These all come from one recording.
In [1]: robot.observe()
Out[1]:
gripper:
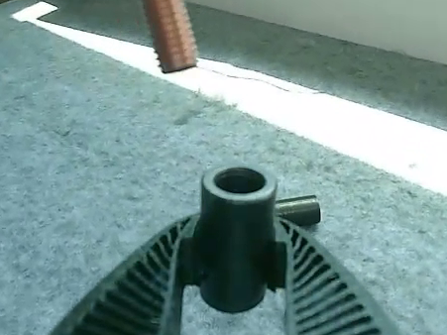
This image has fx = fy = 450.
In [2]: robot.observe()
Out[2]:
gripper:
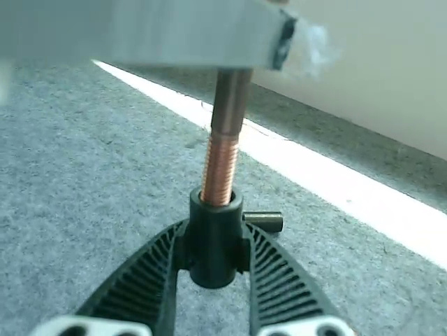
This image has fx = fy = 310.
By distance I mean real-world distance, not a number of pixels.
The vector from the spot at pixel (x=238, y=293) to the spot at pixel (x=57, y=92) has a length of 0.40 m.
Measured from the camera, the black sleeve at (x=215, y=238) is 0.11 m away.
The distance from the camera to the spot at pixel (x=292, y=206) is 0.31 m.
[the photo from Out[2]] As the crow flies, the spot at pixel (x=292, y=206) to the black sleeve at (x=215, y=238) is 0.22 m.
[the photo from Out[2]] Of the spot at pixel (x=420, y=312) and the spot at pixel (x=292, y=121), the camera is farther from the spot at pixel (x=292, y=121).
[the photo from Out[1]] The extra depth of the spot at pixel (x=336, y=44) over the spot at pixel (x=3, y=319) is 0.24 m.
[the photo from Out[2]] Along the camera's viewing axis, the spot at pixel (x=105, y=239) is 0.26 m out.
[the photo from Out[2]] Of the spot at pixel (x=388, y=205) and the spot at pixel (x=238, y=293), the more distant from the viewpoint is the spot at pixel (x=388, y=205).
